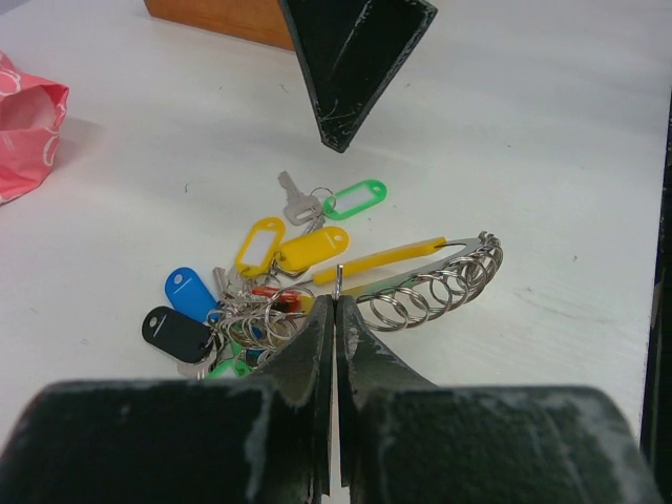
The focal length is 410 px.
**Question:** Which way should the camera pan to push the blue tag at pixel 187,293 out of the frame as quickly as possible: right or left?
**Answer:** Right.

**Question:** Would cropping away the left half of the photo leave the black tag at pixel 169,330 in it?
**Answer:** No.

